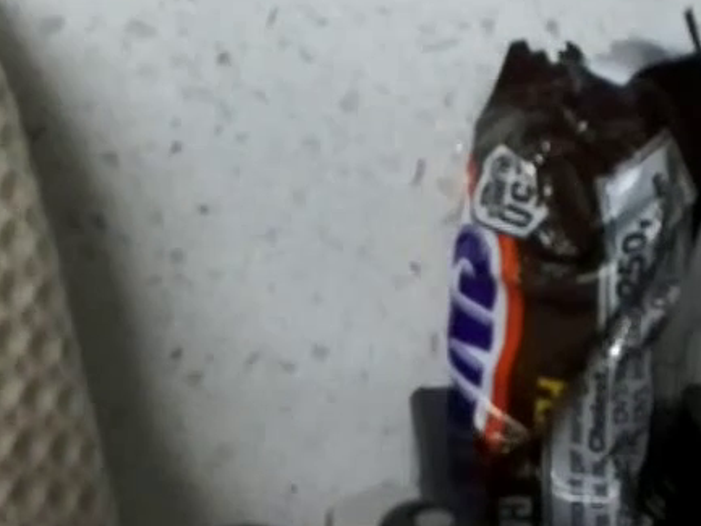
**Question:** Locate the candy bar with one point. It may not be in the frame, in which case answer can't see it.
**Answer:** x=567, y=303

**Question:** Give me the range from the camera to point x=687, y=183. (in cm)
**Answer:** Approximately 14.4 cm

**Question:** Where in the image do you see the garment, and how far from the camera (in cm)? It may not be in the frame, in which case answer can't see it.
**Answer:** can't see it

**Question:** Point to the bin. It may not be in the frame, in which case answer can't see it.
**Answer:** can't see it

